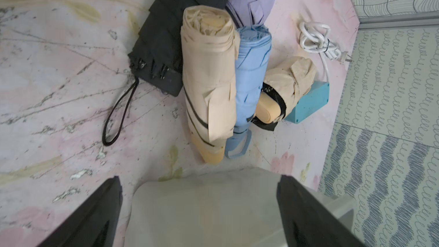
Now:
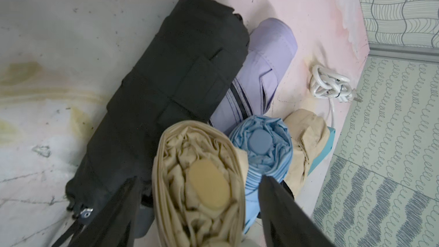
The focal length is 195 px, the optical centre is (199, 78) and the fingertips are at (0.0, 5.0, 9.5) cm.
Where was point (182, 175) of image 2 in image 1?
[198, 21]
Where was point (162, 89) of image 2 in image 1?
out of view
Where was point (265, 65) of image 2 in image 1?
out of view
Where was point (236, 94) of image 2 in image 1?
[232, 15]
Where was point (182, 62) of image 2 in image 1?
out of view
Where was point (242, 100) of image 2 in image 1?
[236, 19]
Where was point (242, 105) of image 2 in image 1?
[237, 22]
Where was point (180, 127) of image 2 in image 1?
[196, 8]
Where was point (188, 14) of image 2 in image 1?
out of view
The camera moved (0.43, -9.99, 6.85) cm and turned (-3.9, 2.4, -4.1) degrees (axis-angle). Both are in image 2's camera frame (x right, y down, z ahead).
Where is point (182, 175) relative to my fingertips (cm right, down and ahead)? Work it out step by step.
In image 1: (198, 21)
Lens distortion: small, but non-square pixels can throw off triangulation
Estimated depth: about 9.0 cm
Right of the camera: about -0.8 cm
Down from the camera: about 4.2 cm
From the fingertips = (right, down, depth) - fingertips = (-0.8, 4.2, 9.0) - (0.0, 5.0, 9.5) = (-0.8, -0.8, -0.5) cm
Is that point where the fingertips would close? maybe
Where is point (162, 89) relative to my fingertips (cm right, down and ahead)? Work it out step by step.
In image 1: out of view, so can't triangulate
Estimated depth: about 11.5 cm
Right of the camera = (x - centre x) * depth / focal length = (162 - 199) * 11.5 / 195 = -2.2 cm
Down from the camera = (y - centre y) * depth / focal length = (89 - 78) * 11.5 / 195 = 0.6 cm
From the fingertips = (right, down, depth) - fingertips = (-2.2, 0.6, 11.5) - (0.0, 5.0, 9.5) = (-2.2, -4.4, 2.0) cm
Is that point where the fingertips would close? no
